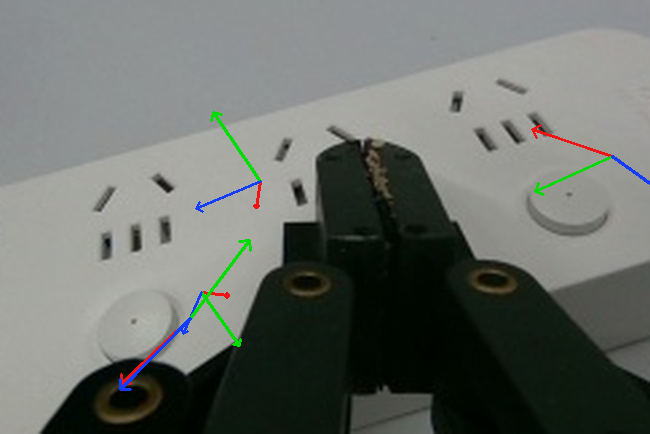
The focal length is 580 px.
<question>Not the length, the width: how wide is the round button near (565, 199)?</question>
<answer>Probably around 1.4 cm.</answer>
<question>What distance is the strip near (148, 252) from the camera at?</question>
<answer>About 11.7 cm.</answer>
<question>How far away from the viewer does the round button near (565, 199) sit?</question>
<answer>Depth: 10.9 cm.</answer>
